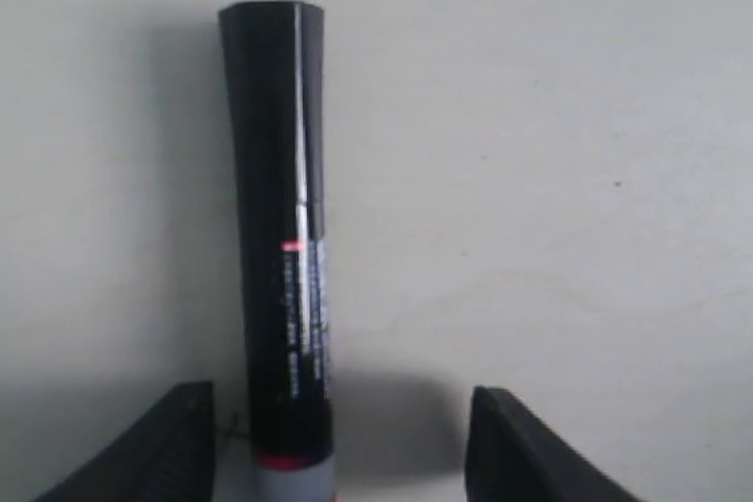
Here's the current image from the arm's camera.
Figure out whether the marker lies left or right of the hand.
[A] left [B] right
[A] left
Looking at this photo, what's the depth of the marker?
[A] 5 cm [B] 38 cm [C] 20 cm [D] 10 cm
[D] 10 cm
